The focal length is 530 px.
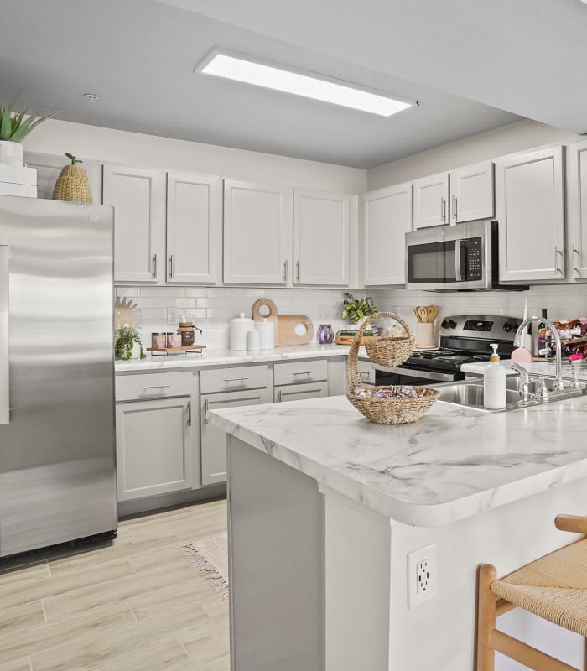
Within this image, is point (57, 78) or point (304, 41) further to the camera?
point (57, 78)

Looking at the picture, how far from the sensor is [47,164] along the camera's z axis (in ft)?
10.5

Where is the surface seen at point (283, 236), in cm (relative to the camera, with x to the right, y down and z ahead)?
(-7, -75, 406)

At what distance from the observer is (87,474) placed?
9.14 ft

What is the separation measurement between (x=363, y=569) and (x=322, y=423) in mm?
501

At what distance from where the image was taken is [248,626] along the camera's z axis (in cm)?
160

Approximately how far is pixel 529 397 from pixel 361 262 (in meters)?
2.61

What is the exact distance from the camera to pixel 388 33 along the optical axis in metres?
1.93

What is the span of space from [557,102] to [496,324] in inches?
63.5

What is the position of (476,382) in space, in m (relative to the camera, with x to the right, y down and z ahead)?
(0.78, 0.20, 2.25)

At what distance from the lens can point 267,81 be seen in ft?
9.14

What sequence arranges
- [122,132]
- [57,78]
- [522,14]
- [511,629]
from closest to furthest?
[511,629] → [522,14] → [57,78] → [122,132]

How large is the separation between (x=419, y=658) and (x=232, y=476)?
78cm

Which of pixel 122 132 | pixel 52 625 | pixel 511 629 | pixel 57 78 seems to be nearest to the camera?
pixel 511 629

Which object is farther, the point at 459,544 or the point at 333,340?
the point at 333,340

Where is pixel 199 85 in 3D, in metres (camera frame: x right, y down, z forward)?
(-0.52, -1.39, 2.96)

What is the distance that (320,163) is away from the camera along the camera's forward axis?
455cm

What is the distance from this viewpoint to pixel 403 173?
445cm

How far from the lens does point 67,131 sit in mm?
3492

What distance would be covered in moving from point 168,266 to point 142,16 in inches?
62.9

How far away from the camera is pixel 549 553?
4.72 ft

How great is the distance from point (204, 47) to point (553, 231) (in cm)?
215

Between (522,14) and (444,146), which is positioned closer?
(522,14)
